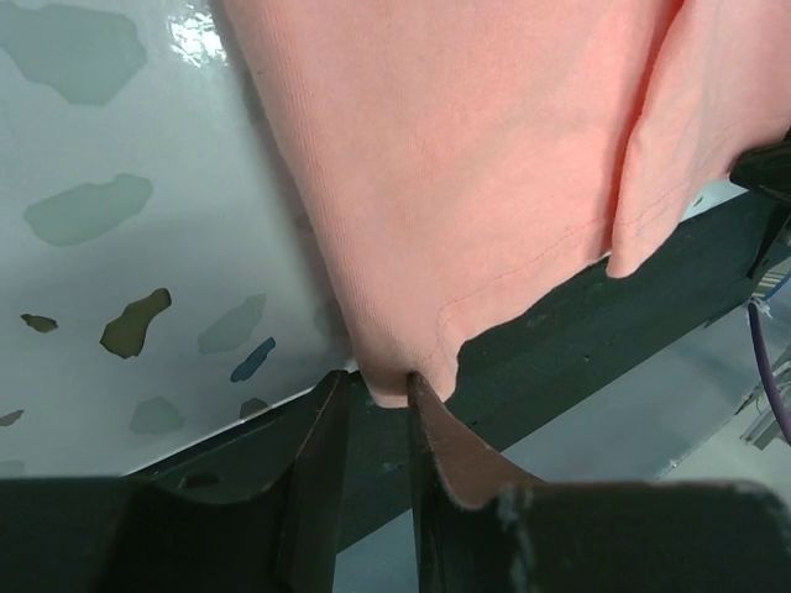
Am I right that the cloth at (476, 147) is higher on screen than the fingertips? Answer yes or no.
yes
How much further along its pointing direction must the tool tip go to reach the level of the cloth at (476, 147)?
3.2 cm
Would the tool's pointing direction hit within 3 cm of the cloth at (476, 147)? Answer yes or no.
no
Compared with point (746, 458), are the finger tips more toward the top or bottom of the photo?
top
